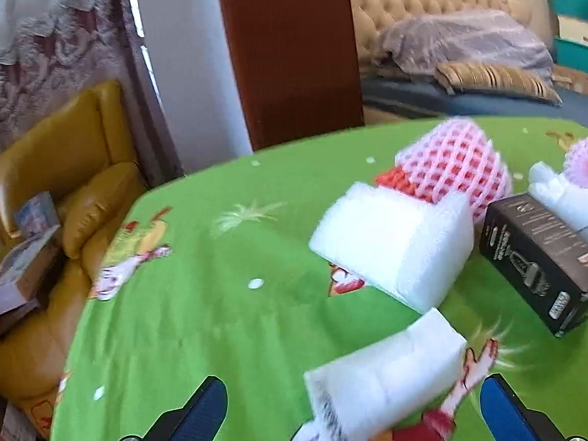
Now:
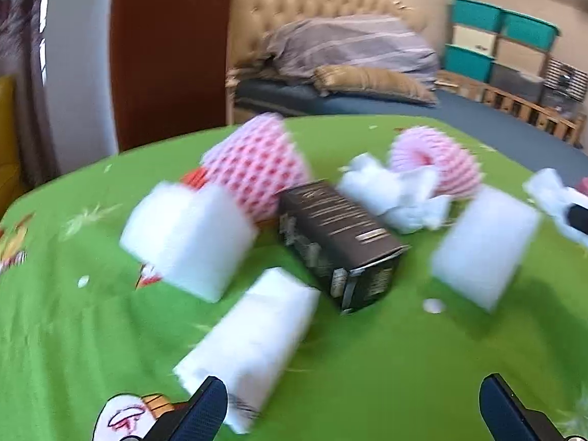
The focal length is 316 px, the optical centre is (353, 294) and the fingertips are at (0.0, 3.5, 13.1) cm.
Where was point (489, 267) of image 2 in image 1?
out of view
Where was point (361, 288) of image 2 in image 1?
[580, 312]
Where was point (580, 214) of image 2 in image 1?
out of view
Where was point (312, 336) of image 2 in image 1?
[530, 358]
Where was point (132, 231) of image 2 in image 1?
[328, 233]
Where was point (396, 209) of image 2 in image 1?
out of view
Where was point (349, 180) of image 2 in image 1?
[539, 192]
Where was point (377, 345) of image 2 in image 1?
[586, 370]
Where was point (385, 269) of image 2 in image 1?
out of view
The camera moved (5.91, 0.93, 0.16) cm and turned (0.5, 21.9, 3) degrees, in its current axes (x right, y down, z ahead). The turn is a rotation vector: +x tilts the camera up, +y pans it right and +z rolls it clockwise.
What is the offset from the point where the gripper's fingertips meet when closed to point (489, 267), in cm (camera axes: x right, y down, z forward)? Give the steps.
In image 1: out of view, so can't triangulate
Depth by eye ≈ 18.9 cm
Right of the camera ≈ 8.7 cm
Down from the camera ≈ -1.7 cm
Offset = (right, down, depth) − fingertips = (8.7, -1.7, 18.9) − (0.0, 3.5, 13.1) = (8.7, -5.2, 5.8) cm
Between the fingers? no
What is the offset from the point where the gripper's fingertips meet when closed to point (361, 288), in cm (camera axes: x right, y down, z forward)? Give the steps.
In image 1: (580, 312)
Lens distortion: too large to triangulate
Depth by eye ≈ 17.5 cm
Right of the camera = (x − centre x) × depth / focal length = (361 − 353) × 17.5 / 316 = 0.4 cm
Down from the camera = (y − centre y) × depth / focal length = (288 − 294) × 17.5 / 316 = -0.3 cm
Offset = (right, down, depth) − fingertips = (0.4, -0.3, 17.5) − (0.0, 3.5, 13.1) = (0.4, -3.8, 4.4) cm
Between the fingers? no
